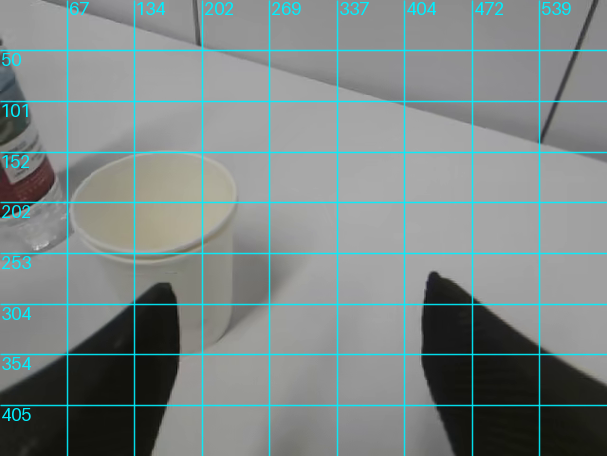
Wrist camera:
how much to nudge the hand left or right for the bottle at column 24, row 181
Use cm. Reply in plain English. Lining my fingers up with the bottle at column 24, row 181 takes a sideways move of 15.6 centimeters to the left.
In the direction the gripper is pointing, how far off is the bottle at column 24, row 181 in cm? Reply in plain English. The approach-axis offset between the TCP and the bottle at column 24, row 181 is 15.6 centimeters.
